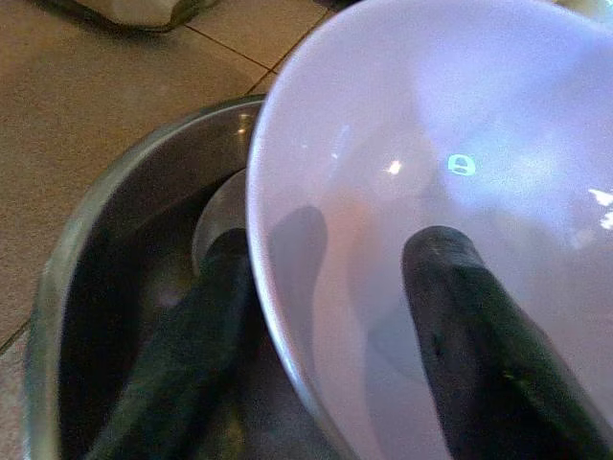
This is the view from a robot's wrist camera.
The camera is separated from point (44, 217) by 12 cm.
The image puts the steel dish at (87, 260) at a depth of 11 cm.
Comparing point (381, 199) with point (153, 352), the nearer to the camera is point (153, 352).
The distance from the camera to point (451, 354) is 7 cm.
